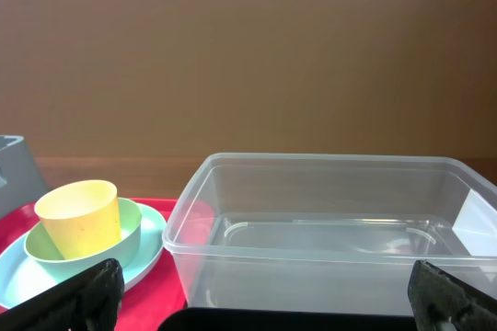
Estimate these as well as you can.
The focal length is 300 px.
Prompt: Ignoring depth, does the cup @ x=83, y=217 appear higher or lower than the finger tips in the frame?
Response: higher

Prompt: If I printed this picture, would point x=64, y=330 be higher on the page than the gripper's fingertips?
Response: nope

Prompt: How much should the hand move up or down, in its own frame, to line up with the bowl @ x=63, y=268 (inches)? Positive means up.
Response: -5.6

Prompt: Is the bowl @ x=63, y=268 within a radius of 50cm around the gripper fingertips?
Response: yep

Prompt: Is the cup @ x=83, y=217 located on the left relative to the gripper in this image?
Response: yep

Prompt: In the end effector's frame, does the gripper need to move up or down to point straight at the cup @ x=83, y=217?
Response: down

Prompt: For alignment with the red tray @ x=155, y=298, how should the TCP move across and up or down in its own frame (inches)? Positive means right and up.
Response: -4.6, -7.2

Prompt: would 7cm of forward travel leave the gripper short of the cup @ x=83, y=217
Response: yep

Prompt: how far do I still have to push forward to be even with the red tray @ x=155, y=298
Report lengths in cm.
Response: 15.0

